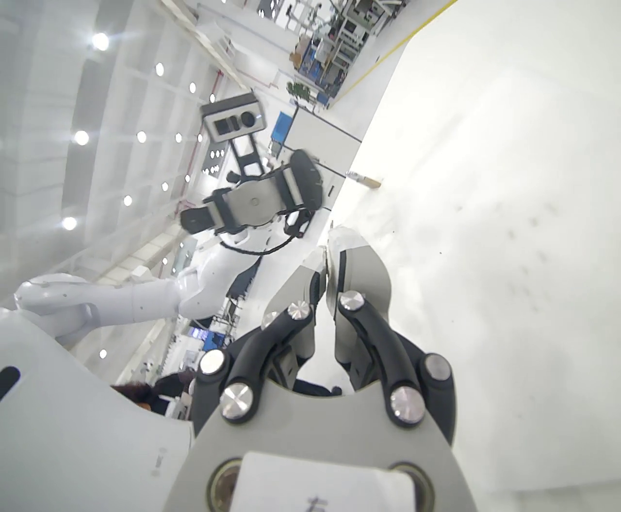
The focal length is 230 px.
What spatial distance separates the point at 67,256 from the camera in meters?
3.329

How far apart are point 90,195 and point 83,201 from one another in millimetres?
149

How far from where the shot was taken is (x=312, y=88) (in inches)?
213.44

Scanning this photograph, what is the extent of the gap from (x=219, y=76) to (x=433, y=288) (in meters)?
7.292

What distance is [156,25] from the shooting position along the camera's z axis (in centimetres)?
322.3

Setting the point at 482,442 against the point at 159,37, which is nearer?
the point at 482,442

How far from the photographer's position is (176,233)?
5853 mm

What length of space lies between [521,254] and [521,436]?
118 millimetres

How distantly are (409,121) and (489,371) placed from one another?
396 mm

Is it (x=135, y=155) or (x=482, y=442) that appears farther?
(x=135, y=155)

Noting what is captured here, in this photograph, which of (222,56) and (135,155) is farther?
(222,56)

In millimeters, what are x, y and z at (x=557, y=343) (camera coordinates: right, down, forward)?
(145, 59, 126)

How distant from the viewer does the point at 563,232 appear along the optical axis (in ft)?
0.464

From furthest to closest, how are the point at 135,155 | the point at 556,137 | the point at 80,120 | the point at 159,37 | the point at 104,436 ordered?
the point at 135,155, the point at 159,37, the point at 80,120, the point at 104,436, the point at 556,137

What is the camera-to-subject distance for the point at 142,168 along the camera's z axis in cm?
433.9

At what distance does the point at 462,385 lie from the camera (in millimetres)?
171

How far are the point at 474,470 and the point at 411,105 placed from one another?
497mm

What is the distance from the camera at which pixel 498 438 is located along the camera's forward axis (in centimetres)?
13.5

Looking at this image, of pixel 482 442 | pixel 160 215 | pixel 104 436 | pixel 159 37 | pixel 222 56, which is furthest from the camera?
pixel 160 215

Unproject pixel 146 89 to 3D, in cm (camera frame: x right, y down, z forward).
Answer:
(-279.3, -259.0, 361.7)

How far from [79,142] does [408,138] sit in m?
4.287

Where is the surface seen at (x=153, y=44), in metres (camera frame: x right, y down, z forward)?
(-2.541, -3.177, 3.354)

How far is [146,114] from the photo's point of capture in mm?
3880
